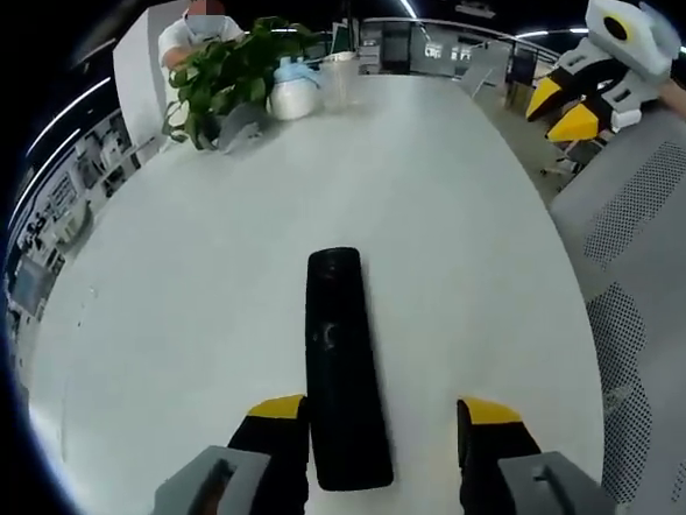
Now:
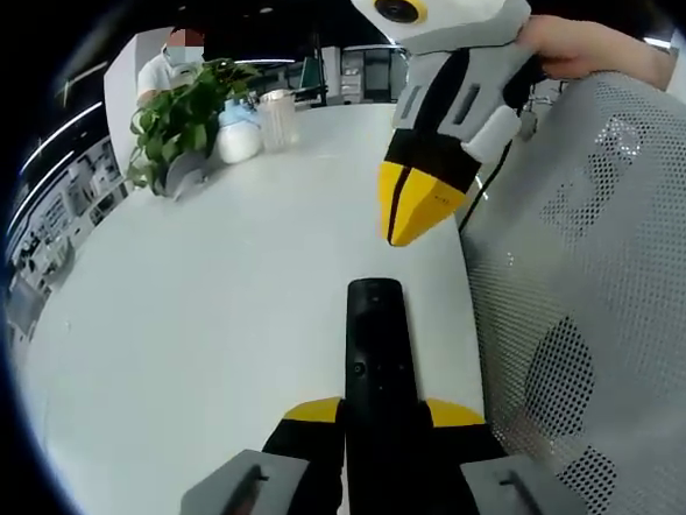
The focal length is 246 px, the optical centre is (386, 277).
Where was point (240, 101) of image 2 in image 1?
[298, 59]
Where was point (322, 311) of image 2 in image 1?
[470, 257]
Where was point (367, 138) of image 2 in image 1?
[426, 108]
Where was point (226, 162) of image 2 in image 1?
[280, 119]
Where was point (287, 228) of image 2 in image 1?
[398, 183]
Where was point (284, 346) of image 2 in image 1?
[448, 286]
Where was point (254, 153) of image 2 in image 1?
[310, 112]
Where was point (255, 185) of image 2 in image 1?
[332, 141]
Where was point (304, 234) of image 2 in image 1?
[420, 190]
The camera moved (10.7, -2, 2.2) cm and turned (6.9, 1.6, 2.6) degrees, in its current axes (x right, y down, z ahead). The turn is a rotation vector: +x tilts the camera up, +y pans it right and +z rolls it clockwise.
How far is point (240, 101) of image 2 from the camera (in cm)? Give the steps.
In image 1: (298, 59)
Lens distortion: too large to triangulate
Depth ≈ 37.2 cm
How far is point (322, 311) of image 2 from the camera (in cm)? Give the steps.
In image 1: (470, 257)
Lens distortion: small
With the camera's turn undone = (470, 257) rotated by (-6.9, -1.6, -2.6) degrees = (462, 283)
Parallax in x = 462 - 322 = 140 px
Pixels from centre = 462 - 386 = 76 px
Depth = (focal length · move right - pixels from centre · move ahead) / parallax = (246 · 10.7 - 76 · 2.2) / 140 = (2632.2 - 167.2) / 140 = 2465 / 140 = 17.6 cm
